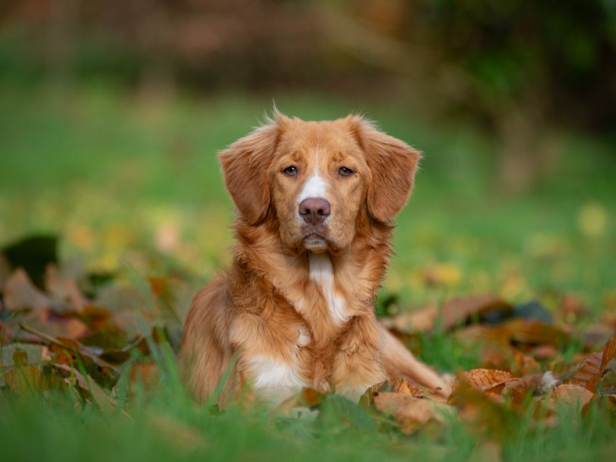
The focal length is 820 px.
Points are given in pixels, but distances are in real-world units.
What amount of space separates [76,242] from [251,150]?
4154 mm

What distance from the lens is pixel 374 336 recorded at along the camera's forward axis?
387 cm

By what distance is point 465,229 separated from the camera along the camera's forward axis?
400 inches

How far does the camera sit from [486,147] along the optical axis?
15933 mm

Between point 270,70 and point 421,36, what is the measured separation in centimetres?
1305

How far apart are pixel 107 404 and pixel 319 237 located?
3.85 ft

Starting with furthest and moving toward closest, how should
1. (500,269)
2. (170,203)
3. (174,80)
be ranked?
(174,80)
(170,203)
(500,269)

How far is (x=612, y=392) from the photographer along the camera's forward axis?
3713mm

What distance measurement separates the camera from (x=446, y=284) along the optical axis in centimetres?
656

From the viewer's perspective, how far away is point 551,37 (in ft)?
40.0

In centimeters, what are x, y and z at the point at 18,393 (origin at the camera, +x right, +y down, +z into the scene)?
(-115, 64, 327)

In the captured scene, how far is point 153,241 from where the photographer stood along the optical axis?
24.6 ft

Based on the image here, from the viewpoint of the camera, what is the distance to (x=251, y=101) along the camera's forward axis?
2216 cm

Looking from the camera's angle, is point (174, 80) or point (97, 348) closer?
point (97, 348)

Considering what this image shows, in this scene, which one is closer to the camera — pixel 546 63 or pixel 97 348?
pixel 97 348

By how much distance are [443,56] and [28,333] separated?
10048 millimetres

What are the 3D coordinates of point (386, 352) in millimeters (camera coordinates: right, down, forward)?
(402, 621, 4206)

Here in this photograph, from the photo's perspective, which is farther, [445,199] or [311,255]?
[445,199]

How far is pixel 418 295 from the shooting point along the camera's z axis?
6.59 m

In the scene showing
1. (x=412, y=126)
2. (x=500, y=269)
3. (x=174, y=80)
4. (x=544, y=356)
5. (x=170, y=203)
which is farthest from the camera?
(x=174, y=80)

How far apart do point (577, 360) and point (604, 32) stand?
355 inches

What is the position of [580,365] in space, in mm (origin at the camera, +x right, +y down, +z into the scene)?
(1260, 622, 3781)

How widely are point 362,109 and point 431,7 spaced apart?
8099mm
